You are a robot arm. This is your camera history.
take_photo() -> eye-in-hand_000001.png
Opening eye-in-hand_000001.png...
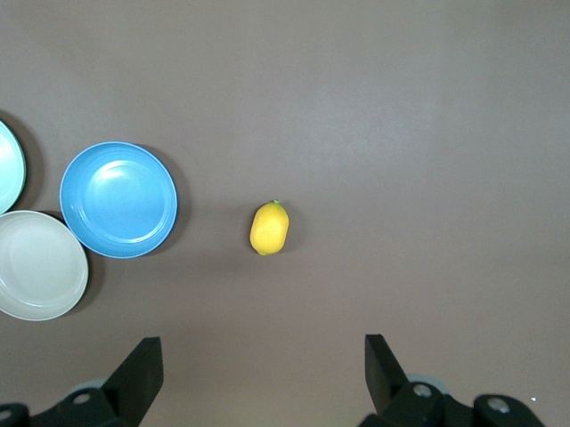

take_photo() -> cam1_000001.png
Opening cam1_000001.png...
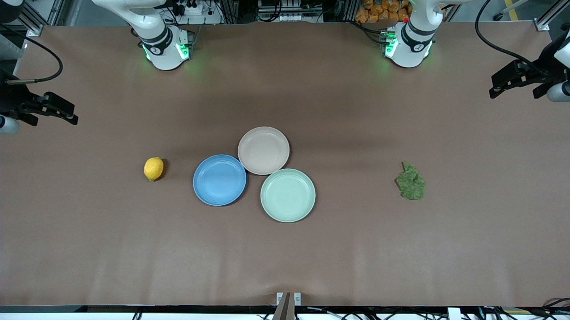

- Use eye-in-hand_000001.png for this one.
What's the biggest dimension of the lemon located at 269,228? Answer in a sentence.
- I'd put the lemon located at 269,228 at 9.2 cm.
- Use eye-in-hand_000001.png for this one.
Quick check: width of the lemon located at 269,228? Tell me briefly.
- Just about 5.8 cm.
